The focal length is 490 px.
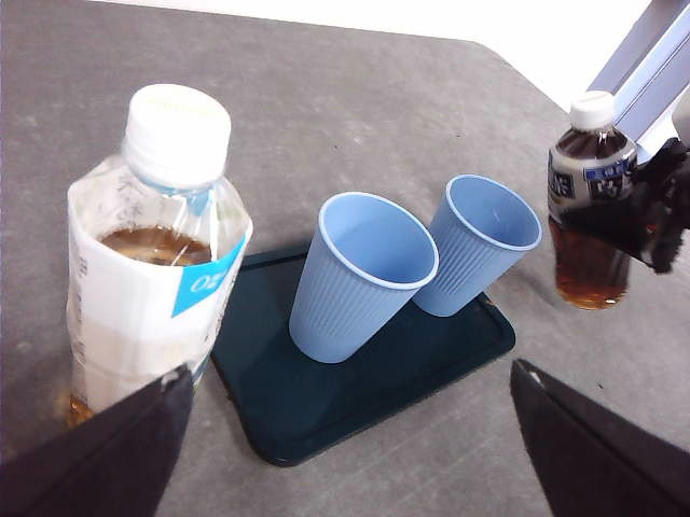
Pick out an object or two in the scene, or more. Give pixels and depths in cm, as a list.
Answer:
- jasmine bottle (152, 253): 16.2 cm

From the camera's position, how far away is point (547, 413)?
0.101 meters

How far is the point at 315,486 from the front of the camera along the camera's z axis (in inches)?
12.06

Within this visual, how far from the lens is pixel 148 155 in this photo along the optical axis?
14.8 cm

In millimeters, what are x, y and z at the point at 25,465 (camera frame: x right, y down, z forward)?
(-52, 33, 78)

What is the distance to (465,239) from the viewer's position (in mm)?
365

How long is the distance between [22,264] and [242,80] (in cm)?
35.4

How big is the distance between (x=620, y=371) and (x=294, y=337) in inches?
13.39

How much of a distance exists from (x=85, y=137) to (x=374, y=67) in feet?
1.549

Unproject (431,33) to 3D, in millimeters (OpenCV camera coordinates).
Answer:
(153, -440, 960)

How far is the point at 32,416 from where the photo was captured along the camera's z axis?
0.895 feet

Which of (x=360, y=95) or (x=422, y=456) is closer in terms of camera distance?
(x=422, y=456)

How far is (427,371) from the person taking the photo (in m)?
0.396

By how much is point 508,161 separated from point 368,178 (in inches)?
10.67

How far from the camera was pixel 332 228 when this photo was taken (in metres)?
0.335

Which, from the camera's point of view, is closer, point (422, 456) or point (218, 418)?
point (218, 418)

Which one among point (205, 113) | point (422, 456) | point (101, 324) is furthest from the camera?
point (422, 456)

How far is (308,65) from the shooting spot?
0.689m
